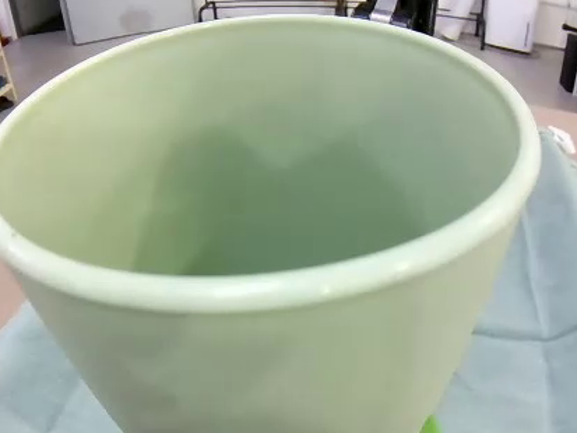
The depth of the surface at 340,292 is 4.7 centimeters.
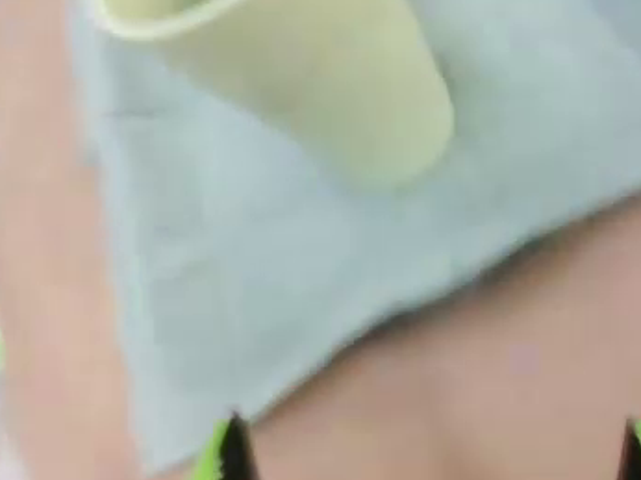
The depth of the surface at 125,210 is 35.7 centimeters.
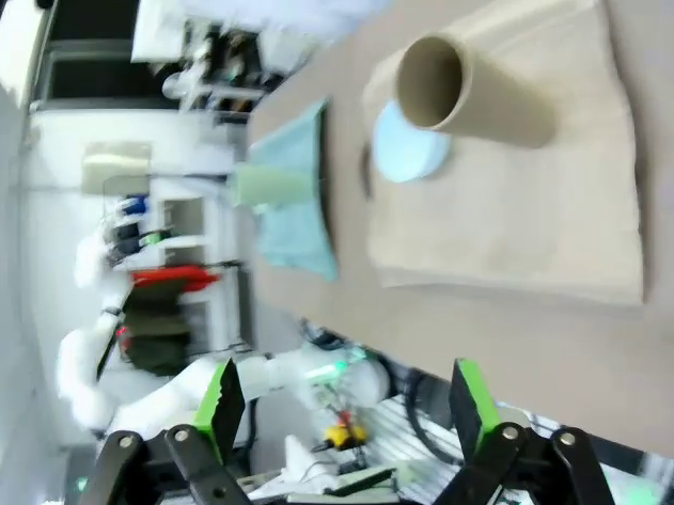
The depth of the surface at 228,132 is 433.8 centimeters.
